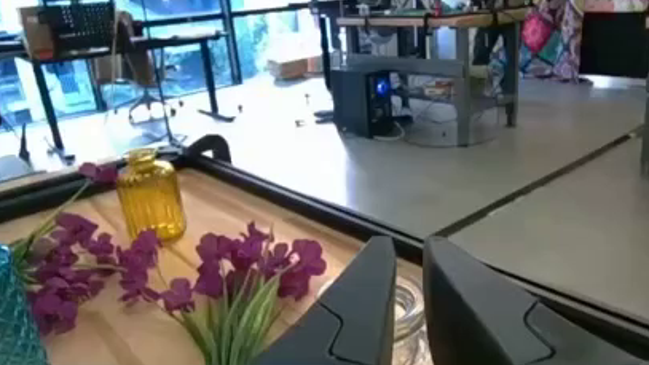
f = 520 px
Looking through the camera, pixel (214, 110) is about 4671 mm away.
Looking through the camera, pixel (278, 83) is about 5304 mm away.
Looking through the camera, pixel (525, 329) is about 65 mm away.
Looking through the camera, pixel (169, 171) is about 561 mm away.
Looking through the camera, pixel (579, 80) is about 5011 mm away.
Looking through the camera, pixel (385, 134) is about 3921 mm away.
